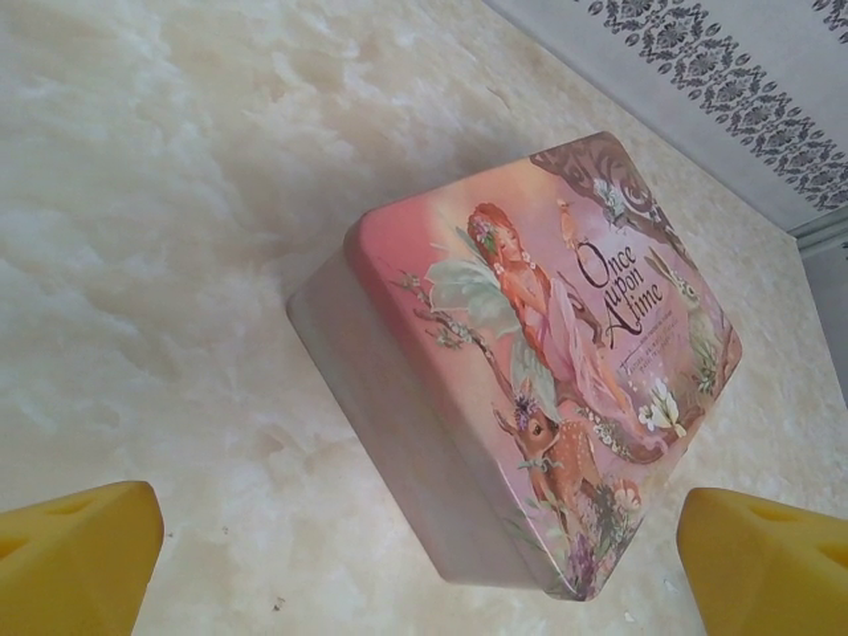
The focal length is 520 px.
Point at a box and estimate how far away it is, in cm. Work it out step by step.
Position in the image: (520, 338)
Edges: (433, 190), (634, 533)
Size in the image = √((634 − 433)² + (533 − 190)²) = 398 px
Physical size ≈ 17.6 cm
Distance = focal length × physical size ÷ size in the image = 520 × 17.6 ÷ 398 = 23.0 cm
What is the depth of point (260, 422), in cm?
24.0
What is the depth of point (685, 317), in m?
0.323
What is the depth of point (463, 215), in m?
0.237
